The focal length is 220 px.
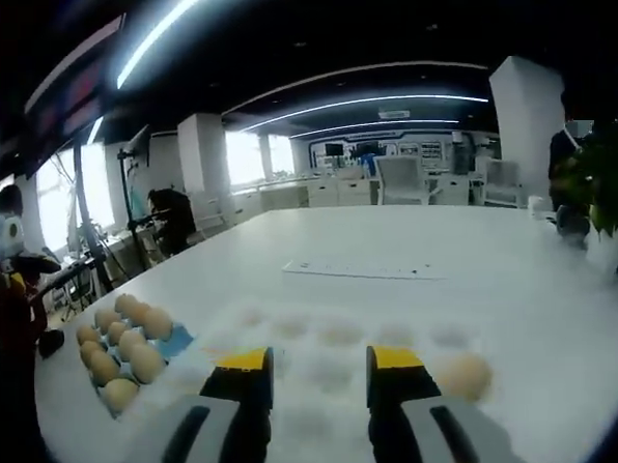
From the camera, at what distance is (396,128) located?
5.809 meters

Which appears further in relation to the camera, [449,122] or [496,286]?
[449,122]

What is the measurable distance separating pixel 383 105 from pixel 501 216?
5.725 m

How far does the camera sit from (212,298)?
0.335 meters

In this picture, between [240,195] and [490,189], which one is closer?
[490,189]

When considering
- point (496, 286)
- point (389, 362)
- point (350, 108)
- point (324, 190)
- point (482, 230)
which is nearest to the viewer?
point (389, 362)

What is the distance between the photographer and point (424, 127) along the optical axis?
5.580 meters

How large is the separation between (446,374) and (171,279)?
53.9 centimetres

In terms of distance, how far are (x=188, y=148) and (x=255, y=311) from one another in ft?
15.069

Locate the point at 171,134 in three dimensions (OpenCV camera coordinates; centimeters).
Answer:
(-315.4, -227.7, 393.0)

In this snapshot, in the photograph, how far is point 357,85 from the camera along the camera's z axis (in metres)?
3.609

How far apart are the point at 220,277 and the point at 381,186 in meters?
1.761

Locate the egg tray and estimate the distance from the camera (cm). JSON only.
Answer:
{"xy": [176, 342], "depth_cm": 19.8}

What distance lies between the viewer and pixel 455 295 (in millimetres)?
240

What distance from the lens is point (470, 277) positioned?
26.9 cm

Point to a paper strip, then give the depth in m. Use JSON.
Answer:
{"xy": [363, 269], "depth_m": 0.363}

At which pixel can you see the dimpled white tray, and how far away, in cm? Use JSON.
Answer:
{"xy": [327, 337], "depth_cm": 18.6}

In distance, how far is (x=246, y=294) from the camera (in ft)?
1.107

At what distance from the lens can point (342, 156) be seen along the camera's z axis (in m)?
5.796

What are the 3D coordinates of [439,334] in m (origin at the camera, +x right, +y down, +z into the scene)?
(0.119, 0.093, 0.159)
